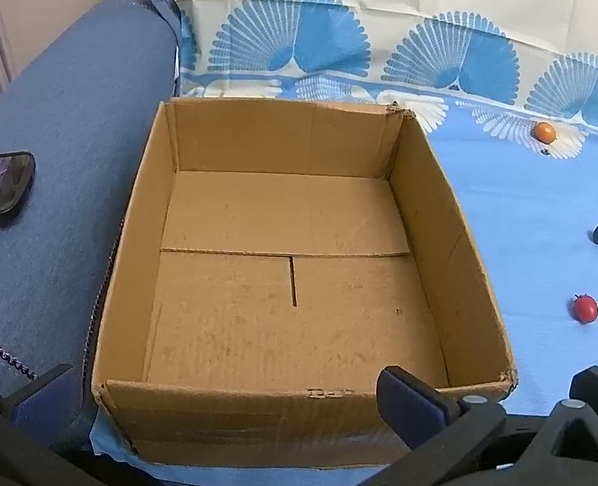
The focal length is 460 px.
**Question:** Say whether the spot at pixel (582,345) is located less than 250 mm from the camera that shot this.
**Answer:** No.

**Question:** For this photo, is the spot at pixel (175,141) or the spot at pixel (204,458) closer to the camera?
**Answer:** The spot at pixel (204,458).

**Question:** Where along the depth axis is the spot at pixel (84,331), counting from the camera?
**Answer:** Approximately 344 mm.

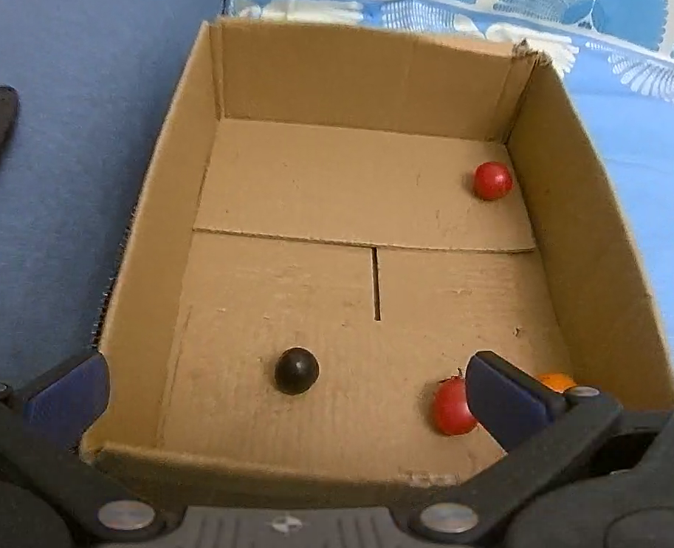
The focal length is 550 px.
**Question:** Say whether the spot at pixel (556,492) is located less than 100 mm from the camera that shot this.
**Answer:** Yes.

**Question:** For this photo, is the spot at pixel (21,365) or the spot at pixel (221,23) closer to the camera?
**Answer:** The spot at pixel (21,365).

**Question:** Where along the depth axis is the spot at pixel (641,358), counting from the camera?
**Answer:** Approximately 274 mm.

